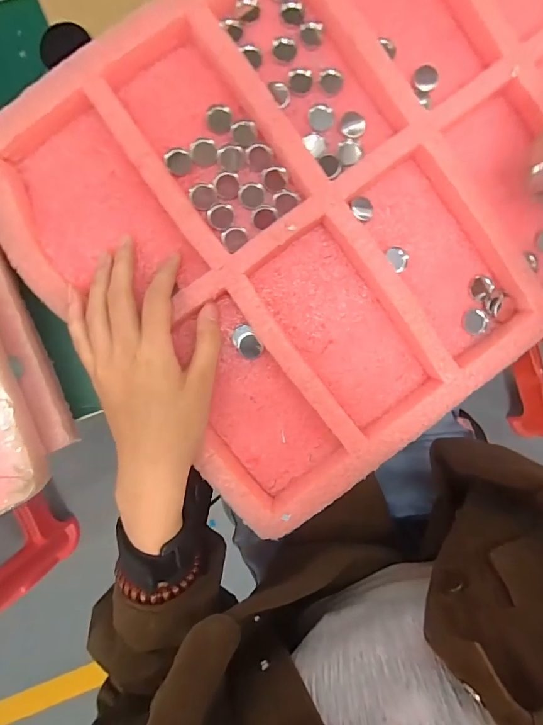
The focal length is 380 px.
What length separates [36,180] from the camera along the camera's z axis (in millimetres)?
259

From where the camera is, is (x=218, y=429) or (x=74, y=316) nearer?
(x=74, y=316)

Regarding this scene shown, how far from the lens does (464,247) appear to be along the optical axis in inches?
11.06

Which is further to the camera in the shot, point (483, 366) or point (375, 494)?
point (375, 494)

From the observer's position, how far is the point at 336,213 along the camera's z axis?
25.9cm

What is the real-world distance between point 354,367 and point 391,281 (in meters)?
0.065

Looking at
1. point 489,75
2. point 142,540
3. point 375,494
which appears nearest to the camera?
point 142,540

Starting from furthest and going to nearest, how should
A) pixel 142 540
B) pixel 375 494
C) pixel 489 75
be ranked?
pixel 375 494
pixel 489 75
pixel 142 540

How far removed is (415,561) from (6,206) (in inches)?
15.65

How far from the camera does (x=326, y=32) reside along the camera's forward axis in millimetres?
268

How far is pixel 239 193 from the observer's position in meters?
0.267

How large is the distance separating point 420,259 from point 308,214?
0.295ft

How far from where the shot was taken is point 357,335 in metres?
0.277

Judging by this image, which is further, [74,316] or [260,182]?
[260,182]

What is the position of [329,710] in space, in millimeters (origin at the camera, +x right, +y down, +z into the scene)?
(29, 178, 197)

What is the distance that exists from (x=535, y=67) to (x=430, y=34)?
0.255ft

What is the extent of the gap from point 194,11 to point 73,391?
0.270 metres

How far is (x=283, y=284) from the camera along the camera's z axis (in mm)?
271

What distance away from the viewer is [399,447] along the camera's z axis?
0.877 feet

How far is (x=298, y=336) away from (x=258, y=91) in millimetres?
163

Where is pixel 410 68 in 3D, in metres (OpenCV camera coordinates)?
(0.098, -0.207, 0.272)

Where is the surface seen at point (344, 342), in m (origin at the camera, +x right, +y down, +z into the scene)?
(0.053, -0.015, 0.277)

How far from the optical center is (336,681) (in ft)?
0.691
